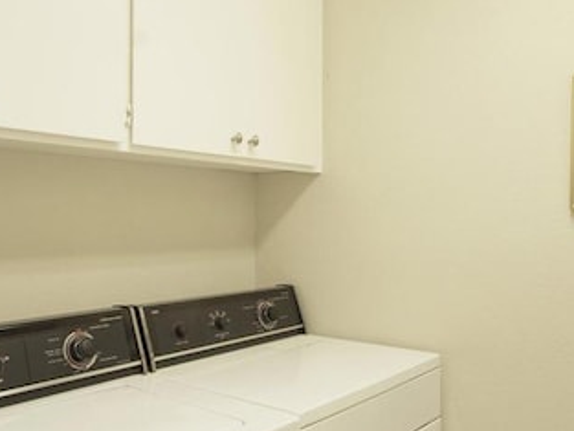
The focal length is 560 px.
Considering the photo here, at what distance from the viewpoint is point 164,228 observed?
6.38 feet

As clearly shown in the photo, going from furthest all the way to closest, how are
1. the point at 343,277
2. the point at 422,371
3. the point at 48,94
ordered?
the point at 343,277 → the point at 422,371 → the point at 48,94

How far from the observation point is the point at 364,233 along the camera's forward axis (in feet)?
6.52

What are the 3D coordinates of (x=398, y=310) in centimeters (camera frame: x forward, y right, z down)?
(191, 38, 33)

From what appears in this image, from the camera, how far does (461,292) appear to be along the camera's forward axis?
1.77 metres

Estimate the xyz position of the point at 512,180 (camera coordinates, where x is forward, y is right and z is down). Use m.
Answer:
(1.68, 0.67, -0.10)

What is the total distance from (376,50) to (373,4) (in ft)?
0.53

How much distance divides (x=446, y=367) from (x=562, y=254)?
1.67 ft

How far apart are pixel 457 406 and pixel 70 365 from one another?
3.87 ft

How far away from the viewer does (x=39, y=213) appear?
1587 millimetres

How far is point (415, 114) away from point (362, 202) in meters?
0.35

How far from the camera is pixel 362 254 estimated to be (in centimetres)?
199

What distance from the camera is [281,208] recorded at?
2.22 metres

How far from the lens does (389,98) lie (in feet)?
6.32

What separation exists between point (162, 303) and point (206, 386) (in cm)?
33

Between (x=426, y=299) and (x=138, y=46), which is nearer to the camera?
(x=138, y=46)

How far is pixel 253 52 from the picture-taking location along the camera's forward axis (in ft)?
5.87

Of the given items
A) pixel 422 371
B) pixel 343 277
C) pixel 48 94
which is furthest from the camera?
pixel 343 277

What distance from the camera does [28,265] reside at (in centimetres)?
157

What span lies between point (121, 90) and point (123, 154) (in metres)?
0.21

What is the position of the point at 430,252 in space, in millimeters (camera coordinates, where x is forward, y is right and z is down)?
(1835, 467, 122)

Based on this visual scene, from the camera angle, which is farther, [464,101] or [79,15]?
[464,101]

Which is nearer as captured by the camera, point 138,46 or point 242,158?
point 138,46
